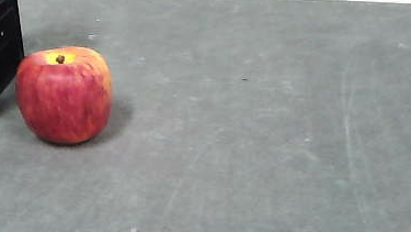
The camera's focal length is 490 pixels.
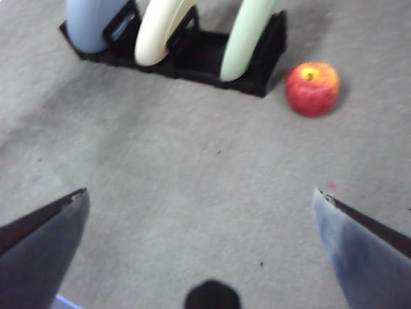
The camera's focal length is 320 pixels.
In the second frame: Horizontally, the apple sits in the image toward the right.
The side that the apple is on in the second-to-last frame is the left.
